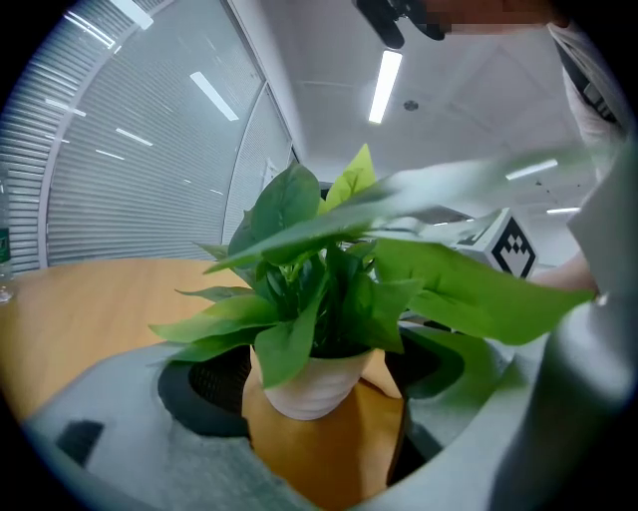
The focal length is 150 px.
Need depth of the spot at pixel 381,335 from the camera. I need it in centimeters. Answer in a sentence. In camera coordinates, the spot at pixel 381,335 has a depth of 8.0 cm.
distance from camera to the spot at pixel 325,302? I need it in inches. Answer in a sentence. In camera coordinates, the spot at pixel 325,302 has a depth of 3.8 in.
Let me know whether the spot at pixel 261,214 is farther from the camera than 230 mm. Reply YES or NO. NO.
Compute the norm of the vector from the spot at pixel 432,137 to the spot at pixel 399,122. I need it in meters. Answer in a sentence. The spot at pixel 432,137 and the spot at pixel 399,122 sit about 0.854 m from each other.
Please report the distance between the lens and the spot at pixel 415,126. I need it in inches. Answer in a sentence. The distance from the camera to the spot at pixel 415,126 is 92.6 in.
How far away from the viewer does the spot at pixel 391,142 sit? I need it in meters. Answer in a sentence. Looking through the camera, the spot at pixel 391,142 is about 2.706 m away.
